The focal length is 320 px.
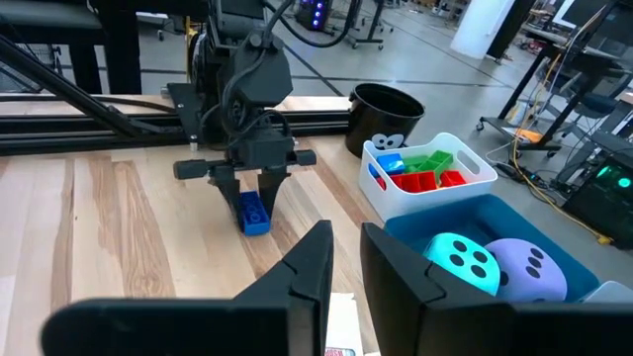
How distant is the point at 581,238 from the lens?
7.397 feet

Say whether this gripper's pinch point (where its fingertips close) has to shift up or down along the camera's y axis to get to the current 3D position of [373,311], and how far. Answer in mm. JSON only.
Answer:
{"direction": "down", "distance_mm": 18}

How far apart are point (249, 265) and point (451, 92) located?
442.5 cm

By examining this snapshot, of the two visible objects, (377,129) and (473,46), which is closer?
(377,129)

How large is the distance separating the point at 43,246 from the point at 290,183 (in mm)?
323

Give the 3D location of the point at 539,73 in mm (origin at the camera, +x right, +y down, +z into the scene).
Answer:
(2333, -1106, 3337)

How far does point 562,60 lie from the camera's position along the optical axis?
105.53 inches

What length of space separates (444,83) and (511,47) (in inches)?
113.34

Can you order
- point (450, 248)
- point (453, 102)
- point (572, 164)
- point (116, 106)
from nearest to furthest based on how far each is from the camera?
point (450, 248) → point (116, 106) → point (572, 164) → point (453, 102)

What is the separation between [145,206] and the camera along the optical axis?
0.423 m

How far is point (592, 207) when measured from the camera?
2398mm

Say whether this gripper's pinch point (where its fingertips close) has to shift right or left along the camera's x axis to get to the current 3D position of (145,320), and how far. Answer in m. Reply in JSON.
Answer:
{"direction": "left", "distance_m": 0.029}

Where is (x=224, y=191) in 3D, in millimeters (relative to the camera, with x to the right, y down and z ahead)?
(-118, 15, 407)

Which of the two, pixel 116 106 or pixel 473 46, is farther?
pixel 473 46

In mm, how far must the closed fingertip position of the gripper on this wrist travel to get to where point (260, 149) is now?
258

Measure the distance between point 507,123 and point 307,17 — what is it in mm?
3345

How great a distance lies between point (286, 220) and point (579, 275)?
412mm

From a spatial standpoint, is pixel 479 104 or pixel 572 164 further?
pixel 479 104

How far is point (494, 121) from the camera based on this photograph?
10.864ft

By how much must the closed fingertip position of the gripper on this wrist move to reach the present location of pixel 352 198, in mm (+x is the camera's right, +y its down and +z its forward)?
(50, 14, 437)

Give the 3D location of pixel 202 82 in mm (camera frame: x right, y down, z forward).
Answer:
(-179, -151, 501)

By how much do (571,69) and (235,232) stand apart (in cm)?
333.9

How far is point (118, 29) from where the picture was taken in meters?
0.747

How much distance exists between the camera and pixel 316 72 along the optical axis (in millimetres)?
3627

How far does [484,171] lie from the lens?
542 mm

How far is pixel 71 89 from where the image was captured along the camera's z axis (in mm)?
418

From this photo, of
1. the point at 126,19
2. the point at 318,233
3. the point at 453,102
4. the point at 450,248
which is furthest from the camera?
the point at 453,102
